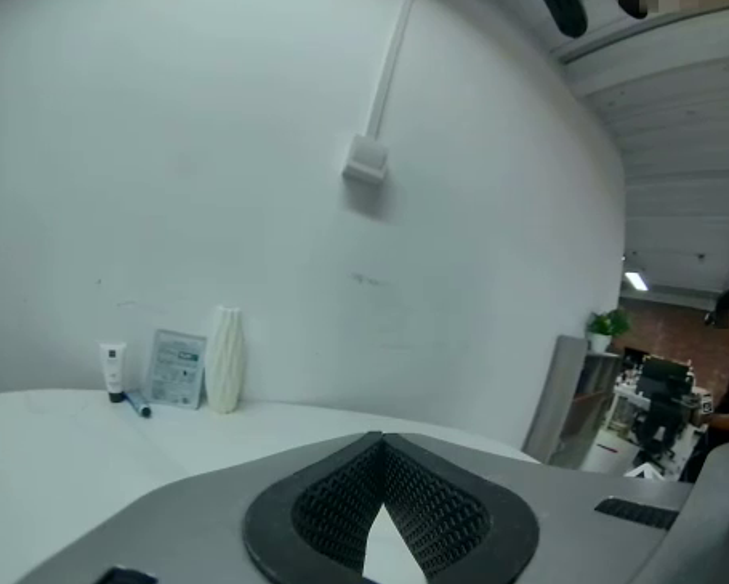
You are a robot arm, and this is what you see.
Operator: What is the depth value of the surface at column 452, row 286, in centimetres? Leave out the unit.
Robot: 66.6
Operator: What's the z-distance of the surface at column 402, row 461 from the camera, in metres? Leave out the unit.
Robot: 0.076
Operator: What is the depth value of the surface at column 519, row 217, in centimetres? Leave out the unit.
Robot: 75.9
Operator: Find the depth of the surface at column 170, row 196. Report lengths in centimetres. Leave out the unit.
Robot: 41.2
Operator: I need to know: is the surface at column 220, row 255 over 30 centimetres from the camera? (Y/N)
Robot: Y
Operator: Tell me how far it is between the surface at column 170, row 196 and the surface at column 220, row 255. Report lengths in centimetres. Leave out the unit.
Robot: 16.6
